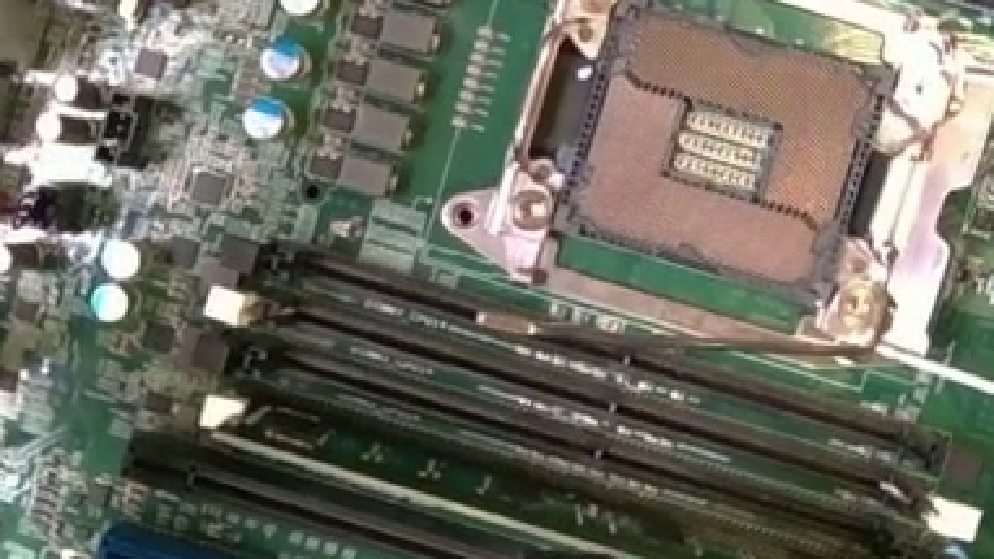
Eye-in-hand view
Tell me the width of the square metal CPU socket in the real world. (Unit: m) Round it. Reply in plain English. Close to 0.06 meters.
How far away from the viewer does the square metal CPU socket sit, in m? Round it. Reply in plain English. Roughly 0.21 meters.
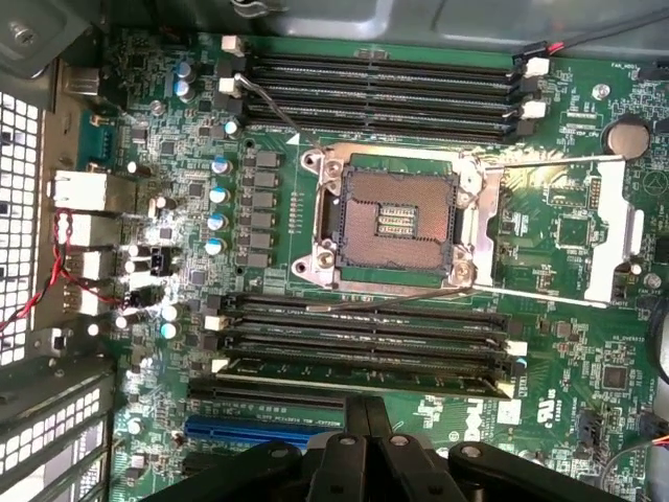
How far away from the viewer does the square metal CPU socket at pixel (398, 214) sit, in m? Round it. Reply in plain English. Roughly 0.21 meters.
